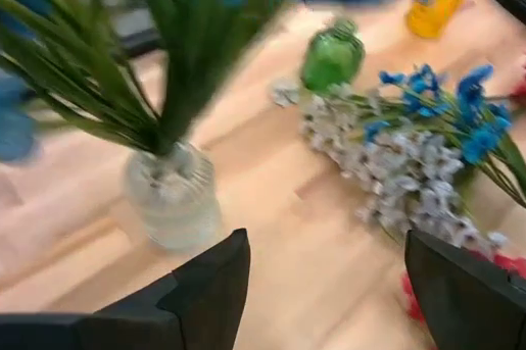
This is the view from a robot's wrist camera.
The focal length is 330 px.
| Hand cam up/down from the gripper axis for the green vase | up |
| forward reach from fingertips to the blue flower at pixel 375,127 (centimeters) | 27.8 |
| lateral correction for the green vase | right |
